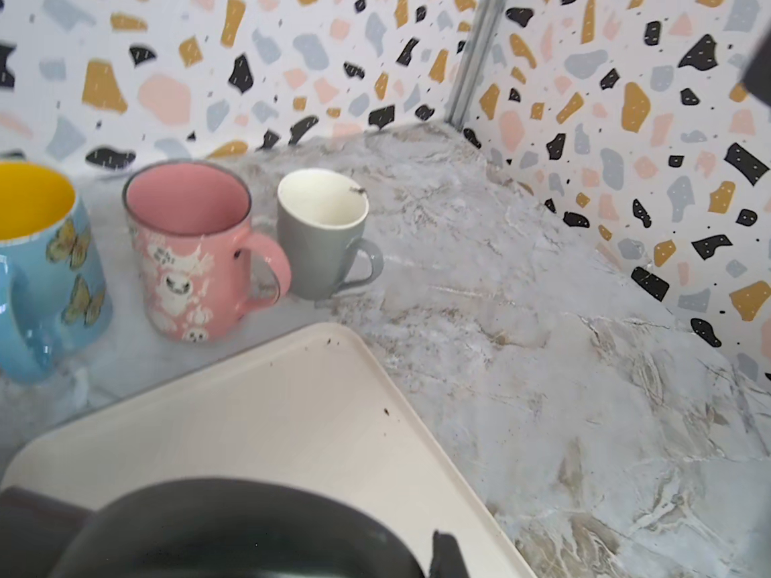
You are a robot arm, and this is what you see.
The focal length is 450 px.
- Do you think the grey mug at 322,204 or the handle at 14,335 is closer to the camera?
- the handle
- Judging from the image, how far is the grey mug at 322,204 from the pink mug at 188,204?
- 0.116 meters
- Depth reading at the pink mug at 188,204?
- 0.371 meters
- Can you tell whether the pink mug at 188,204 is broader than 0.04 meters?
- yes
